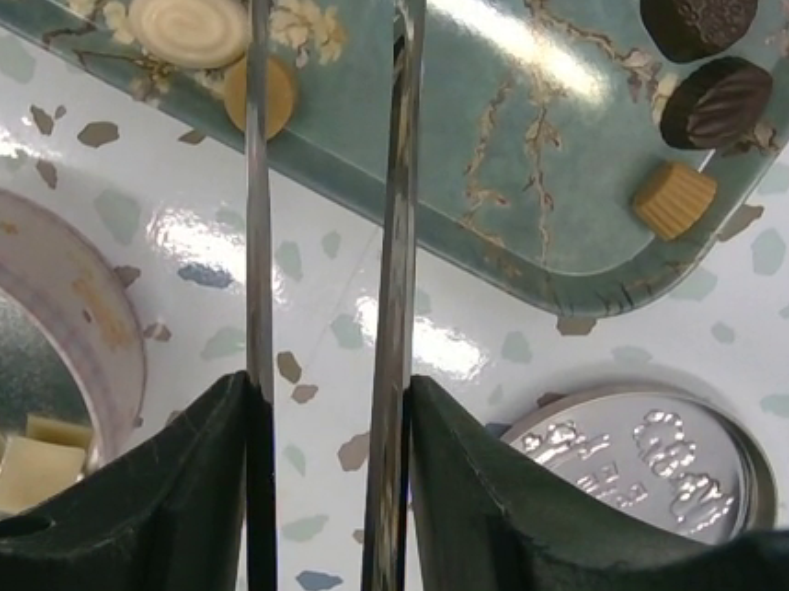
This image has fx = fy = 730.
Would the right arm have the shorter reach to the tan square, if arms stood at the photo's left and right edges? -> yes
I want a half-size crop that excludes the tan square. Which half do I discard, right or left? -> right
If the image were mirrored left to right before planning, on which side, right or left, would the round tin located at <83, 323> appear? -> right
